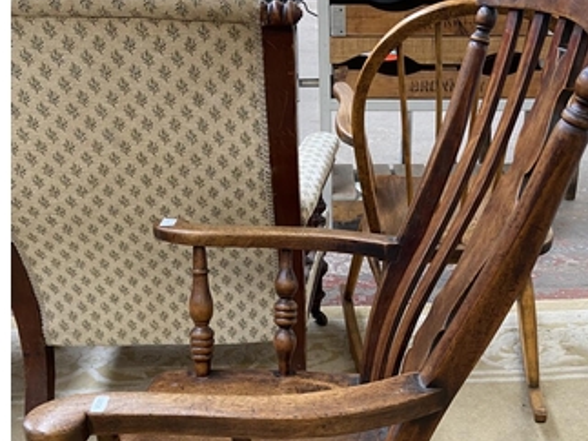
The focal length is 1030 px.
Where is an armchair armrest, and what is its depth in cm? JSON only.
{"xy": [232, 414], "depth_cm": 113.4}
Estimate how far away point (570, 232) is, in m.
3.347
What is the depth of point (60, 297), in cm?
204.8
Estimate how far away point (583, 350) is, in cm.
254.1
